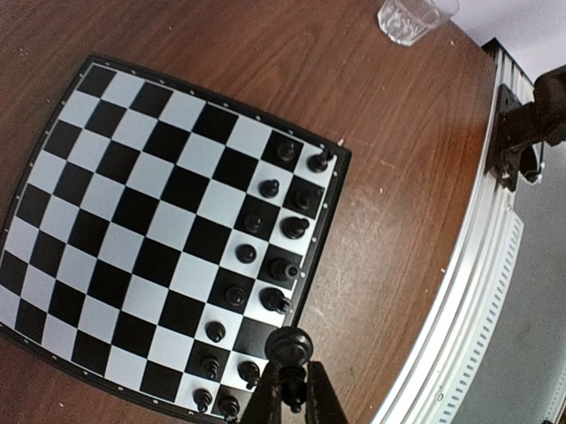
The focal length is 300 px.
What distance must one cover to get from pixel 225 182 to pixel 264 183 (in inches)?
1.26

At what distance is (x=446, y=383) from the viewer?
0.291 metres

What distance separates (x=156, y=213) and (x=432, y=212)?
282 mm

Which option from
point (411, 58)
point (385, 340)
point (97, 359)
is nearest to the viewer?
point (97, 359)

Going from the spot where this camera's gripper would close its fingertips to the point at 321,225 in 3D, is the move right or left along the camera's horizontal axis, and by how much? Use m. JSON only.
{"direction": "right", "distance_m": 0.025}

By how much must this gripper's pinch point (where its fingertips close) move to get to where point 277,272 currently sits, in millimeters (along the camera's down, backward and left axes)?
(-12, -143, 12)

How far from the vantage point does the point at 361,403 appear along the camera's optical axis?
26.4 cm

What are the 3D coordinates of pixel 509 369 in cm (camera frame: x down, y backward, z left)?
(22.4, -32.7, -32.9)

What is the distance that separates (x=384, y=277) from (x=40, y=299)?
12.61 inches

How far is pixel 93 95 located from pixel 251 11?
0.198 meters

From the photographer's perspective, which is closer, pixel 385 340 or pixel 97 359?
pixel 97 359

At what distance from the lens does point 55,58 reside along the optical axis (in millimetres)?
217

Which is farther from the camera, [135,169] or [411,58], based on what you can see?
[411,58]

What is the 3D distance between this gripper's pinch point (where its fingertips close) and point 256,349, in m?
0.148

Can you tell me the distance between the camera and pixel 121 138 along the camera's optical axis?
0.218 metres

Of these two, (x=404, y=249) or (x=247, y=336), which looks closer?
(x=247, y=336)

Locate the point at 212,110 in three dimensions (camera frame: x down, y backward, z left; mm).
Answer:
(-96, -243, 69)

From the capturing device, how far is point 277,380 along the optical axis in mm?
80

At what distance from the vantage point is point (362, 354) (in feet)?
0.887

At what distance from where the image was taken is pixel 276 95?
0.278m

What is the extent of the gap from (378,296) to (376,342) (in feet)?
0.157

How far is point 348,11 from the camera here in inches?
12.71

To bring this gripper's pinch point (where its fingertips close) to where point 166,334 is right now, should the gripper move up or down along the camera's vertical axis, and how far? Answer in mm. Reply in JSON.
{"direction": "down", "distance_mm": 37}

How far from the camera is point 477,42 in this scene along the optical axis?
431mm

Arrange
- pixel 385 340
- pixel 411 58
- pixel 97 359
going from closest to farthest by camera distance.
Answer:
pixel 97 359 < pixel 385 340 < pixel 411 58

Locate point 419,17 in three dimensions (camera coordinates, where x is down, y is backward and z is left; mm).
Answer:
(-252, -287, -159)

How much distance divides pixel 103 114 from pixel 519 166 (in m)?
0.556
